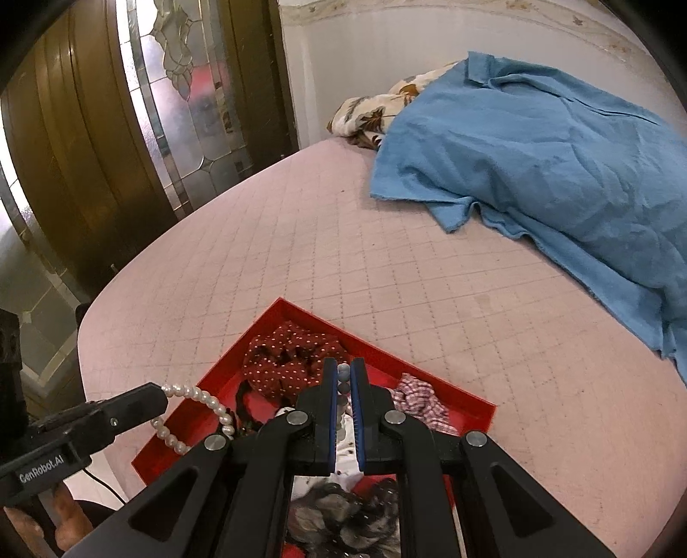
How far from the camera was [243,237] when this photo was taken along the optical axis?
40.7 centimetres

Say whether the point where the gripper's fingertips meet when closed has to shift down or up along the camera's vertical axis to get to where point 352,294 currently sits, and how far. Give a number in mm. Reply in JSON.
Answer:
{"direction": "up", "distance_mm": 38}

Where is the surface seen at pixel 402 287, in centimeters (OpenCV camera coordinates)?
(7.7, -1.0, 31.7)

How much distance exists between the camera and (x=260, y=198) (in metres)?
0.49

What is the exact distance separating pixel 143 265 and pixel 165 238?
0.260ft

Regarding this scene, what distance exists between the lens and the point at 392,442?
0.07m

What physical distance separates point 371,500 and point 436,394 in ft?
0.38

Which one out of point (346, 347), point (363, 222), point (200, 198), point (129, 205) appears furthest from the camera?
point (200, 198)

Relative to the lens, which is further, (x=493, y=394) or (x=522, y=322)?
(x=522, y=322)

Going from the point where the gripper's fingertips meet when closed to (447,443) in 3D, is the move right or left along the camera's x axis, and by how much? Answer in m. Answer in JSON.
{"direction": "right", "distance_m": 0.033}

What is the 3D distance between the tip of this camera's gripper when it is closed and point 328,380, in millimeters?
29

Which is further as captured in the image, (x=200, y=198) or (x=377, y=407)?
(x=200, y=198)

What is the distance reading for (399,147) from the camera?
447mm

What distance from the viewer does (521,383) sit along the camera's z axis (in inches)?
8.71

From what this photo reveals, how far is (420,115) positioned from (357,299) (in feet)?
1.38

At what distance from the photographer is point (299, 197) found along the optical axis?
0.47 meters

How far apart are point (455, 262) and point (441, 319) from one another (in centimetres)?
10.4

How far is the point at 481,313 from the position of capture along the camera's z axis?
11.22 inches

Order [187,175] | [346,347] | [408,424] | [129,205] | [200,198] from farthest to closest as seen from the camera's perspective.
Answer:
[200,198], [187,175], [129,205], [346,347], [408,424]

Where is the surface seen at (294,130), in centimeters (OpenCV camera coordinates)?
(-18.5, -68.8, 92.8)

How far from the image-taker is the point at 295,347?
221mm

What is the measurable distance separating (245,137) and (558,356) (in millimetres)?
1079

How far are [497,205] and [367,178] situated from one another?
0.855 ft

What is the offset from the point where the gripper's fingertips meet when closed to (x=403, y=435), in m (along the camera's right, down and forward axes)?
(0.019, 0.006, -0.058)

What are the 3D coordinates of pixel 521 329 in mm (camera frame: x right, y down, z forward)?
(224, 41, 264)

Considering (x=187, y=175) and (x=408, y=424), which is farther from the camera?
(x=187, y=175)

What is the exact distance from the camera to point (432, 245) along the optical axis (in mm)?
366
